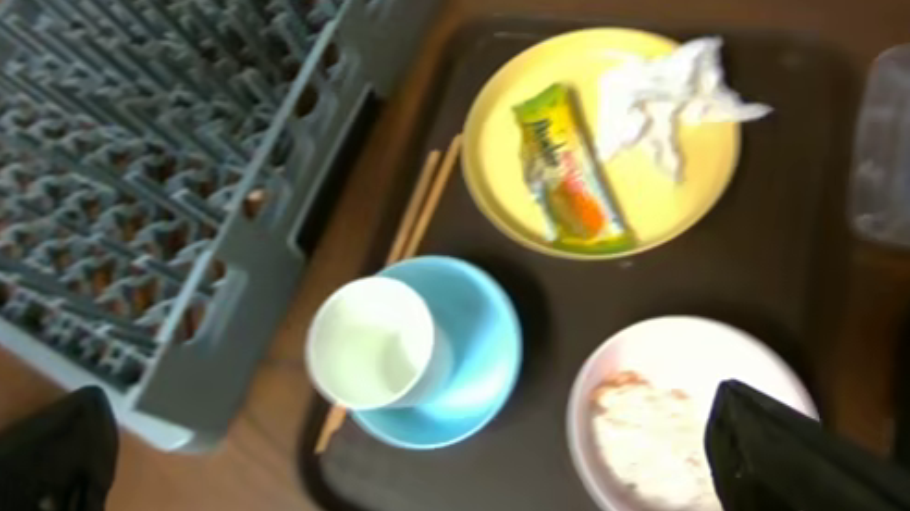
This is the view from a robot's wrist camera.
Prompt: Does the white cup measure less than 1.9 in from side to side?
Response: no

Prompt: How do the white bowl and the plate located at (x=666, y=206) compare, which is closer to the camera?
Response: the white bowl

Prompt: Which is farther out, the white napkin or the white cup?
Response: the white napkin

